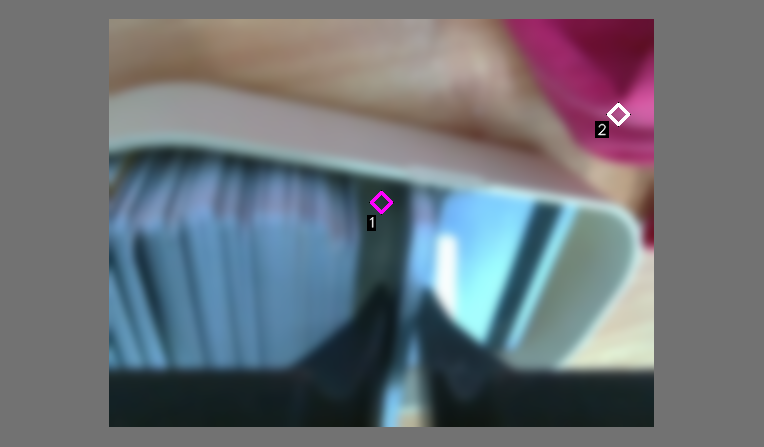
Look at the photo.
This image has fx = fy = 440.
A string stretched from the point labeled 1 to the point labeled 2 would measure 7.0 cm.
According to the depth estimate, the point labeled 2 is 9.8 cm from the camera.
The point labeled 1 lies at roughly 13.7 cm from the camera.
